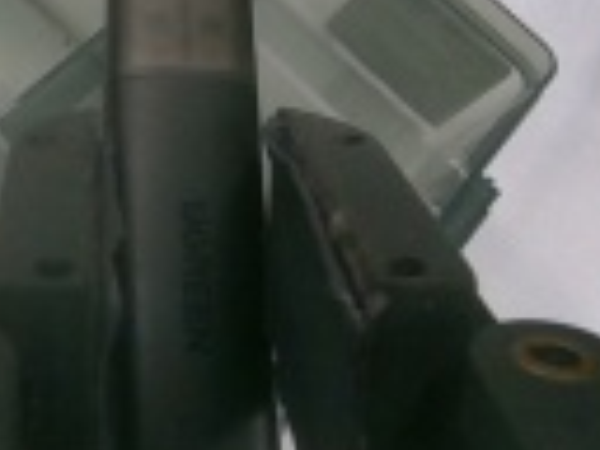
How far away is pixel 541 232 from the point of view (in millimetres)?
250

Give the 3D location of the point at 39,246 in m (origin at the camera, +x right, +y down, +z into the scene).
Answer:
(-0.020, 0.002, 0.077)

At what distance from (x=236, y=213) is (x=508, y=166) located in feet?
0.540

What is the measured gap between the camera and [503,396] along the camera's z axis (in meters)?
0.071

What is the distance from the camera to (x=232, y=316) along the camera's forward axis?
0.095 metres

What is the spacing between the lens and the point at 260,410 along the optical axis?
0.092 metres

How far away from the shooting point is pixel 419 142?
239mm

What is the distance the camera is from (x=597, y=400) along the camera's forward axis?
0.236ft

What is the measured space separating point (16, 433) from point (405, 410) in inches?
1.17

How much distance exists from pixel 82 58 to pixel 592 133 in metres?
0.145

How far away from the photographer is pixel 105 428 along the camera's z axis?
0.079 m

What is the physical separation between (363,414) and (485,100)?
0.503 ft

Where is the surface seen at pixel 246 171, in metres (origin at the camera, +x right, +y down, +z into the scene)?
(-0.006, -0.005, 0.098)

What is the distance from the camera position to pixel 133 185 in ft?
0.312

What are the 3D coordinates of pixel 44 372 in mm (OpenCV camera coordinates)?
(-19, 11, 73)

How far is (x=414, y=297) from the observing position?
77 millimetres
